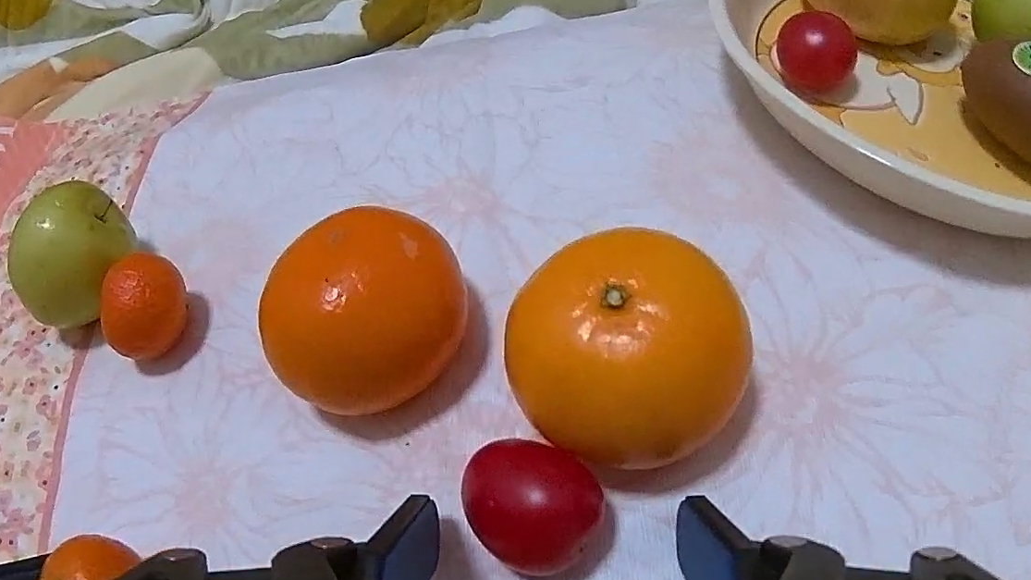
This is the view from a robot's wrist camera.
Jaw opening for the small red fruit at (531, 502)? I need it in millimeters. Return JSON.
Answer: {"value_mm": 33}
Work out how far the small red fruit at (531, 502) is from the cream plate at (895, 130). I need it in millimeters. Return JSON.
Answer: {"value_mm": 187}
